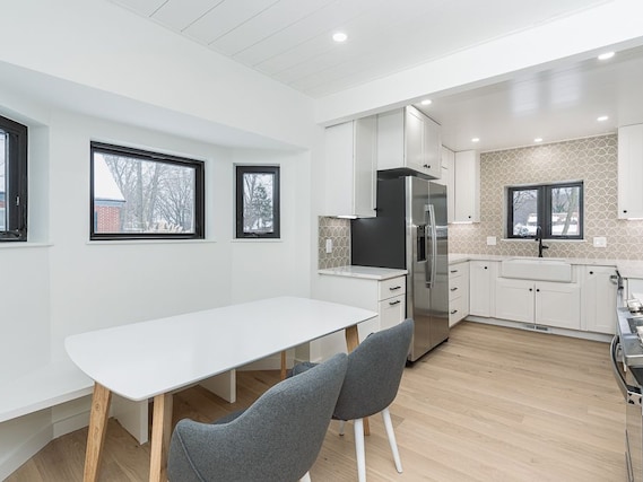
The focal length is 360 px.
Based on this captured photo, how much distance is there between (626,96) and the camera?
2995 mm

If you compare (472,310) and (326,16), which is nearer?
(326,16)

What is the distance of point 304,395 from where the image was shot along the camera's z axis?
112 cm

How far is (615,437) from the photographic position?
6.91 ft

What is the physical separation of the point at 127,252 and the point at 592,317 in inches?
182

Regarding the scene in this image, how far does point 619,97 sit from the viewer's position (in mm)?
3018

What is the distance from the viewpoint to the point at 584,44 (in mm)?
1923

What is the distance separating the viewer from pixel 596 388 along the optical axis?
2.77 metres

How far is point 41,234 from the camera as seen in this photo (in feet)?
7.33

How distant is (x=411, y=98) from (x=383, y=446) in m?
2.36

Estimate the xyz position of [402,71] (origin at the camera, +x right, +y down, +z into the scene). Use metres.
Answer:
(0.62, -1.28, 2.68)

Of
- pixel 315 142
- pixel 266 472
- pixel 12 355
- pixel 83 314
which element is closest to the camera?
pixel 266 472

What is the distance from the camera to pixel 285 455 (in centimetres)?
114

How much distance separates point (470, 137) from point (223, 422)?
4.15 m

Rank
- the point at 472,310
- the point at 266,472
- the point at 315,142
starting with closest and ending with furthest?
the point at 266,472, the point at 315,142, the point at 472,310

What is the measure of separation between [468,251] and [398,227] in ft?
7.96

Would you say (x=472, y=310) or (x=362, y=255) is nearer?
(x=362, y=255)

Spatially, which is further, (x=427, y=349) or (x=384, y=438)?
(x=427, y=349)

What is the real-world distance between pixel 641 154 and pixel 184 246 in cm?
469

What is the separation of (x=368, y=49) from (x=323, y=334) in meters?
1.88

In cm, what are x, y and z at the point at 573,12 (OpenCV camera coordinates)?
(140, -127, 194)

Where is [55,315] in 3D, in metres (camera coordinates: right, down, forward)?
(-1.62, 0.46, 2.26)

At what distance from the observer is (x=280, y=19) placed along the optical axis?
6.88 ft
